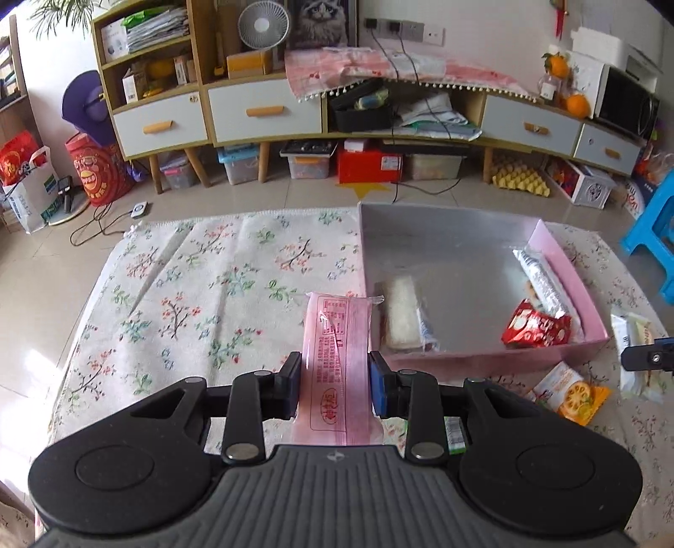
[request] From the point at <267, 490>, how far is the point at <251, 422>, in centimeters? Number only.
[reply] 2.5
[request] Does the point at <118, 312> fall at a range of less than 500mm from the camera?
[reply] Yes.
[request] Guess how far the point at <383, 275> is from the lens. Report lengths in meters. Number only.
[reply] 0.335
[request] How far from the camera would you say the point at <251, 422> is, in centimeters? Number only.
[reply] 7.2
